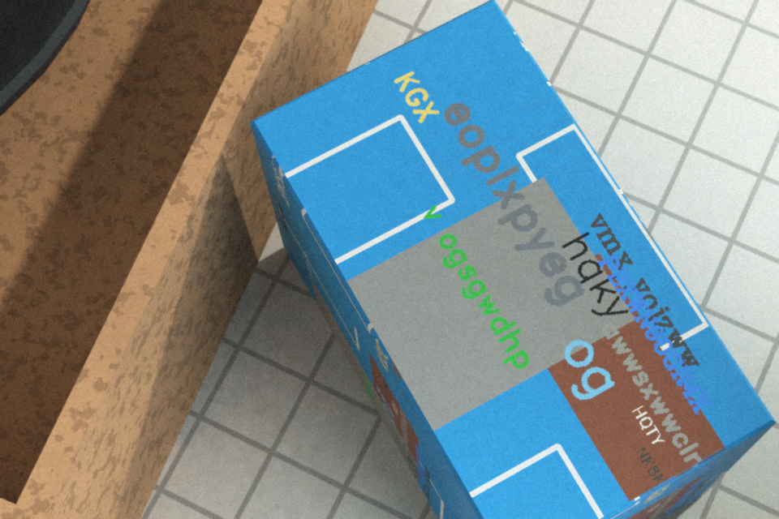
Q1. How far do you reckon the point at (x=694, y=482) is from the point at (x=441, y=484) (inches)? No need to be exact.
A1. 2

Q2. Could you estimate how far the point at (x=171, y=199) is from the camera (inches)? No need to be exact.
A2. 12

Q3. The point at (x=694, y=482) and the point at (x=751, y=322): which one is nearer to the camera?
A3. point at (x=694, y=482)

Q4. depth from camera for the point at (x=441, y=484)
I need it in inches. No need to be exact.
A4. 13

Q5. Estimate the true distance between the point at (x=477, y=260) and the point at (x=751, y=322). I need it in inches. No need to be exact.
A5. 4

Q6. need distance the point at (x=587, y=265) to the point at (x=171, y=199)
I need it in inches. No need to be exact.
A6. 4

